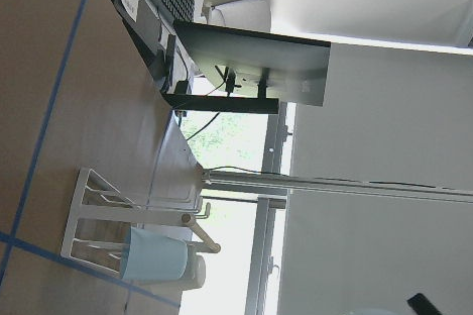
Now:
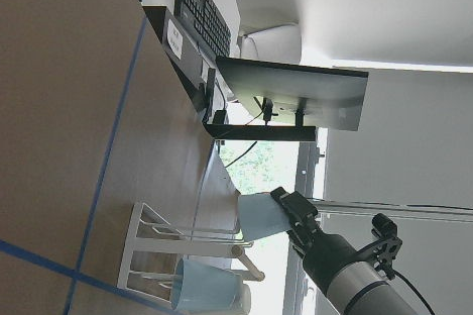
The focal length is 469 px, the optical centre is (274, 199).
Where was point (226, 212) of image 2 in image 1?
[186, 184]
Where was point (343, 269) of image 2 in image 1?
moved
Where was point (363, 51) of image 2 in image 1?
[333, 28]
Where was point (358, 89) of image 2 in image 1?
[321, 60]
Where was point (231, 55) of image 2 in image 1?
[194, 22]
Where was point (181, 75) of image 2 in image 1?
[135, 37]
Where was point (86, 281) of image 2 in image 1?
[24, 247]
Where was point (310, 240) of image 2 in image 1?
moved
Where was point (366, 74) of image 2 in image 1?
[329, 43]
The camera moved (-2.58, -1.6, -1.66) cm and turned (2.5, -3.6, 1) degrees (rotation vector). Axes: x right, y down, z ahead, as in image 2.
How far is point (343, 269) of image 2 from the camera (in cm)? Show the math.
Match in image 1: it moved, so can't triangulate
Depth ≈ 55.8 cm
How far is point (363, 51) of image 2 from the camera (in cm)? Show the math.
Match in image 1: (333, 28)
Lens distortion: small
Without the rotation = (333, 28) rotated by (-2.5, 3.6, -1) degrees = (359, 48)
Disparity in x = 359 - 363 = -4 px, too small to triangulate
Depth ≈ 269.4 cm
